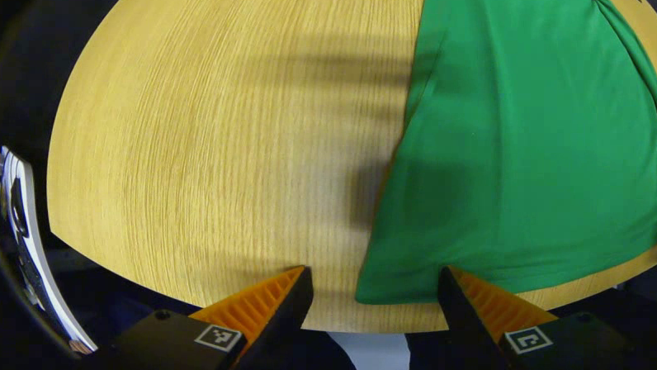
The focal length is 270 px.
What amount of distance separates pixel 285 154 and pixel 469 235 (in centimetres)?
10.7

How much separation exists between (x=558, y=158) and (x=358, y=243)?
0.13 m

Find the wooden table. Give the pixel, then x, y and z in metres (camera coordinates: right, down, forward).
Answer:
(212, 100), at (-0.074, -0.056, 0.144)

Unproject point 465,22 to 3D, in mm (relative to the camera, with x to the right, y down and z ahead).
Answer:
(83, -121, 124)

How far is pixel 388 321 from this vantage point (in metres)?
0.13

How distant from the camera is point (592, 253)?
0.10 metres

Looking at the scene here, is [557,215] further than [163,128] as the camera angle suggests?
No

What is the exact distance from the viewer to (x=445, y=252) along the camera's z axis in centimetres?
12.2

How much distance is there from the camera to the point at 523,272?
0.375 feet

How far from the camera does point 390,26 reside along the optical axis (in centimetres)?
13.3

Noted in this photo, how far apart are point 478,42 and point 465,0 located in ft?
0.16

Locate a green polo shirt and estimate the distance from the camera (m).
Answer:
[527, 116], 0.115 m

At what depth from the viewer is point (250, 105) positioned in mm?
141

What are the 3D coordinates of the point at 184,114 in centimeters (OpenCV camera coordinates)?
(-9.5, -4.8, 14.6)

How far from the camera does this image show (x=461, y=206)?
0.397 ft

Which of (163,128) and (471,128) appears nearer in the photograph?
(471,128)

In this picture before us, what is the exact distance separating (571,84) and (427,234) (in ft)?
0.51

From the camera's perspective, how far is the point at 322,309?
0.14 meters
